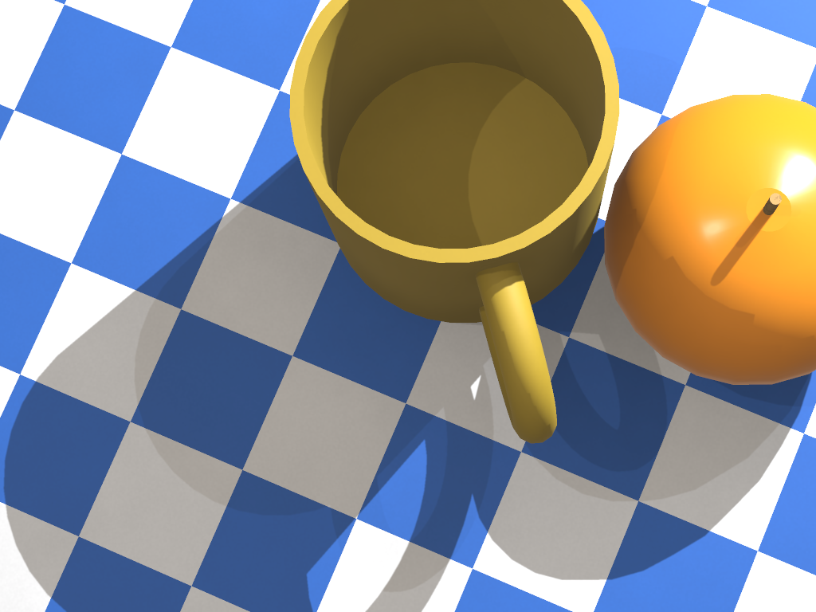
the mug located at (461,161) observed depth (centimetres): 45.0
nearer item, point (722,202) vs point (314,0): point (722,202)
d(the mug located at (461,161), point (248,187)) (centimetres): 5.6
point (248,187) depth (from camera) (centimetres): 45.6
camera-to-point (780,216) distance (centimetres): 38.3
